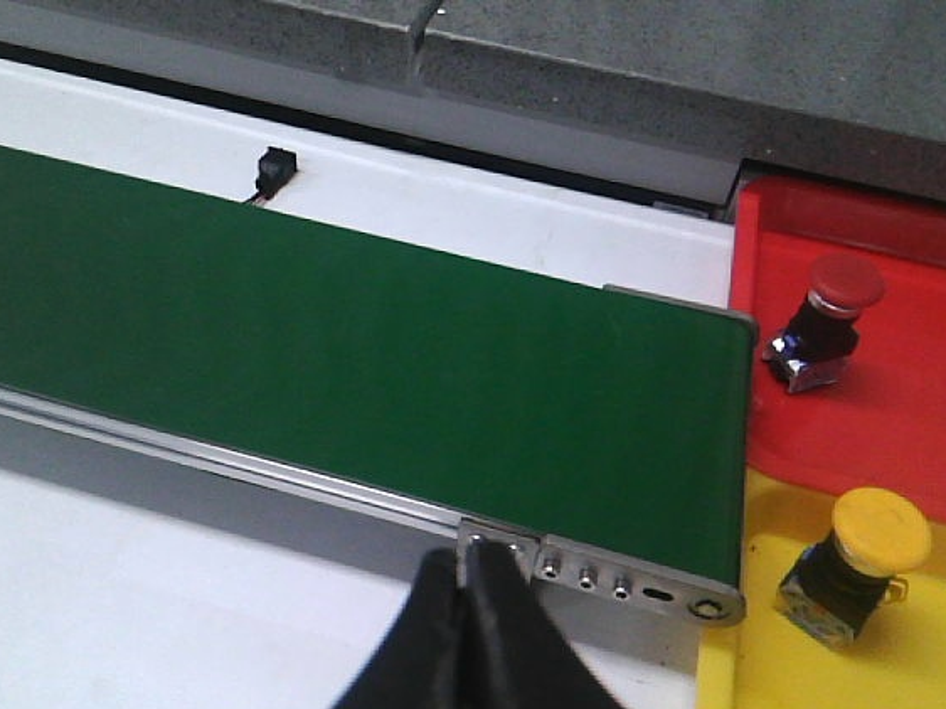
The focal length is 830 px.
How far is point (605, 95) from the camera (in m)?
0.522
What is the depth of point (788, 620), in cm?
38.6
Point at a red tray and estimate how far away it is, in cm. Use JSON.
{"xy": [909, 425], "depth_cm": 46.8}
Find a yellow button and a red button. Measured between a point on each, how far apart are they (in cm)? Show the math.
Yellow button: pixel (882, 531), depth ≈ 33.2 cm
Red button: pixel (849, 282), depth ≈ 42.6 cm
Offset in the image plane ≈ 11.5 cm
Depth offset = 42.6 - 33.2 = 9.4 cm
Straight-line distance = sqrt(offset in the image plane^2 + depth offset^2) = sqrt(11.5^2 + 9.4^2) = 14.9 cm
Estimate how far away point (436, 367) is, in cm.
38.0
